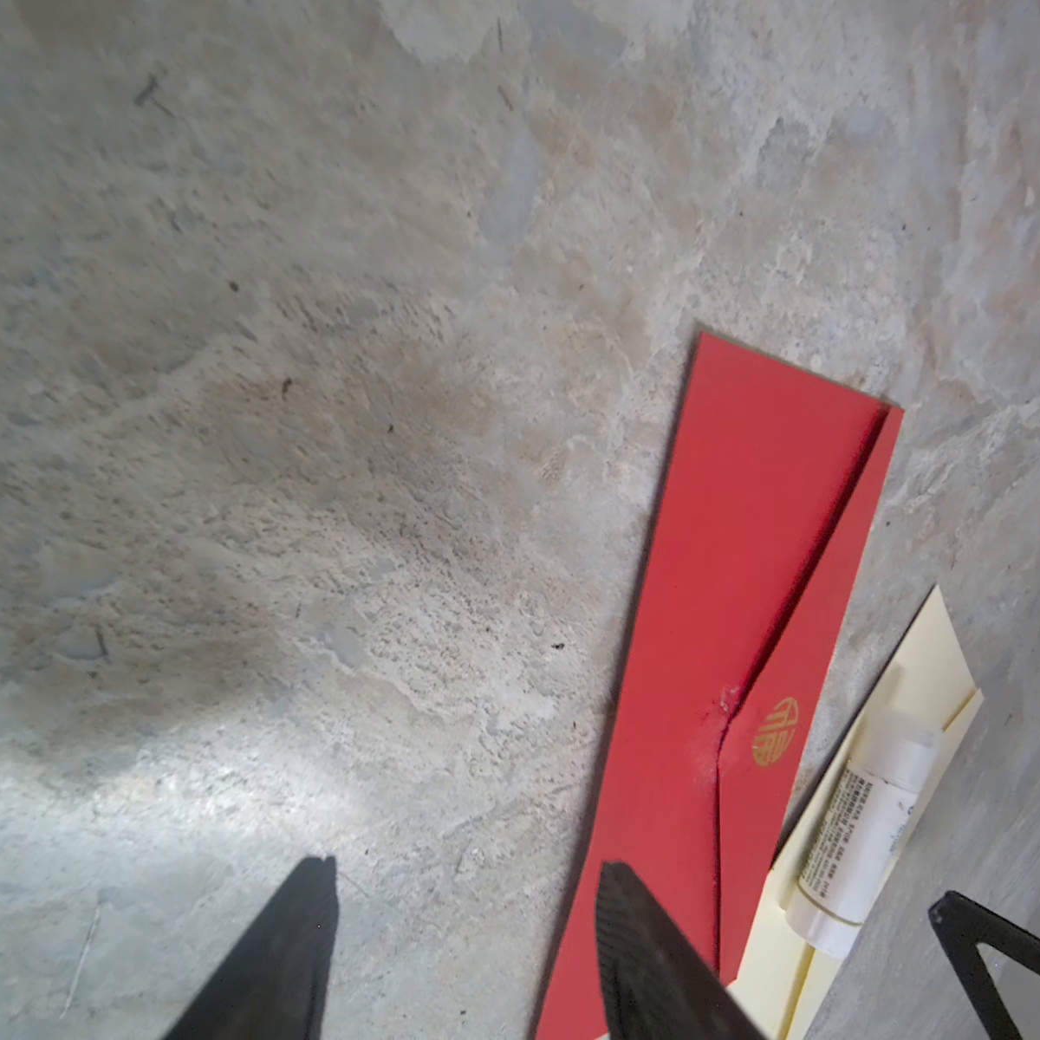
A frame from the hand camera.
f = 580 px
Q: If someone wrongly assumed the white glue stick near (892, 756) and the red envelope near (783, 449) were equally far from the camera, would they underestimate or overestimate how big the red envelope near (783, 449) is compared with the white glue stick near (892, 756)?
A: overestimate
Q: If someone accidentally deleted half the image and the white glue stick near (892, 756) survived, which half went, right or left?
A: left
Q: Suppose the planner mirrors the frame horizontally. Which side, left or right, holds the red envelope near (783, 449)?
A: left
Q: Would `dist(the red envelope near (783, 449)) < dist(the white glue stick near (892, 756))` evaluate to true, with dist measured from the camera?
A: yes
